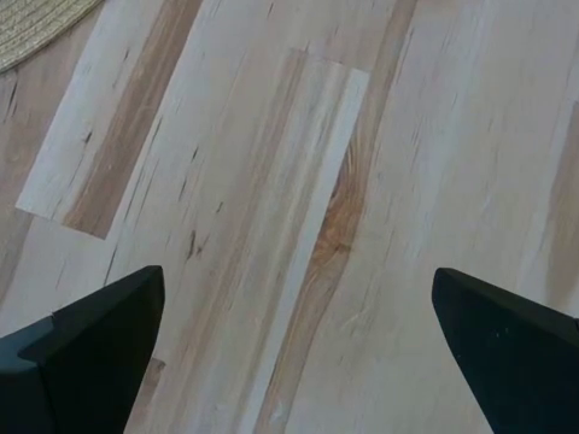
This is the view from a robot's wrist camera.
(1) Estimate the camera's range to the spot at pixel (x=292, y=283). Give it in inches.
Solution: Approx. 7.3 in
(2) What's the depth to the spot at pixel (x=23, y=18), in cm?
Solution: Approx. 19.0 cm
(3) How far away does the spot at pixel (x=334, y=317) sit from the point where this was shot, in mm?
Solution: Approx. 184 mm
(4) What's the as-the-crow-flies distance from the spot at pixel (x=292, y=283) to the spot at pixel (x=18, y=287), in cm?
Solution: Approx. 12.8 cm
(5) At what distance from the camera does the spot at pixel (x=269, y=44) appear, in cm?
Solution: Approx. 20.0 cm
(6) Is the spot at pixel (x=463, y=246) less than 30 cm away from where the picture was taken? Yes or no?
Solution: Yes
